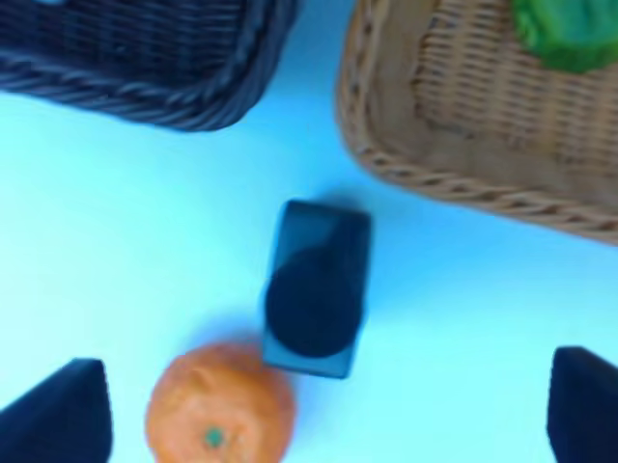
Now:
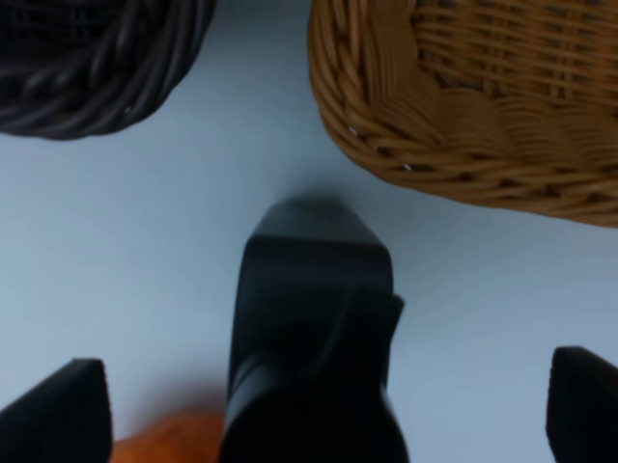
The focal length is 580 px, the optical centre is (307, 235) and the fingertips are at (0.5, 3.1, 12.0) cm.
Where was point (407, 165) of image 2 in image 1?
[395, 172]
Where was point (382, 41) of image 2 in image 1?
[383, 94]
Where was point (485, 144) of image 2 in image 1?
[450, 164]
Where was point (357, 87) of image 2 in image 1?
[364, 120]
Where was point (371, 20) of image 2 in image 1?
[377, 80]
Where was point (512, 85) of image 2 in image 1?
[481, 131]
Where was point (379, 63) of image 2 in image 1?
[381, 107]
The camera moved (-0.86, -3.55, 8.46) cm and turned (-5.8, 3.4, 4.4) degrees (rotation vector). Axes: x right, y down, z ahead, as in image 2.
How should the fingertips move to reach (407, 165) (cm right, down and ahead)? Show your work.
In image 1: (395, 172)
Lens distortion: small
With the camera's turn undone = (395, 172) rotated by (5.8, -3.4, -4.4) degrees = (354, 107)
Parallax in y = 107 - 165 = -58 px
Pixels from centre = 107 - 235 = -128 px
Depth = (focal length * move down - pixels from centre * move ahead) / parallax = (580 * (-3.55) - (-128) * 8.46) / (-58) = (-2059 - (-1082.88)) / (-58) = -976.12 / (-58) = 16.8 cm
Right of the camera = (x - centre x) * depth / focal length = (407 - 307) * 16.8 / 580 = 2.9 cm
Down from the camera = (y - centre y) * depth / focal length = (165 - 235) * 16.8 / 580 = -2.0 cm
From the fingertips = (right, down, depth) - fingertips = (2.9, -2.0, 16.8) - (0.5, 3.1, 12.0) = (2.4, -5.1, 4.8) cm
Would the fingertips close on that exact spot? no
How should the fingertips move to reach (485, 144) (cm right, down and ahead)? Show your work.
In image 1: (450, 164)
Lens distortion: small
With the camera's turn undone = (450, 164) rotated by (5.8, -3.4, -4.4) degrees = (408, 95)
Parallax in x = 408 - 485 = -77 px
Pixels from centre = 408 - 307 = 101 px
Depth = (focal length * move right - pixels from centre * move ahead) / parallax = (580 * (-0.86) - 101 * 8.46) / (-77) = (-498.8 - 854.46) / (-77) = -1353.26 / (-77) = 17.6 cm
Right of the camera = (x - centre x) * depth / focal length = (485 - 307) * 17.6 / 580 = 5.4 cm
Down from the camera = (y - centre y) * depth / focal length = (144 - 235) * 17.6 / 580 = -2.8 cm
From the fingertips = (right, down, depth) - fingertips = (5.4, -2.8, 17.6) - (0.5, 3.1, 12.0) = (4.9, -5.9, 5.6) cm
Would the fingertips close on that exact spot? no
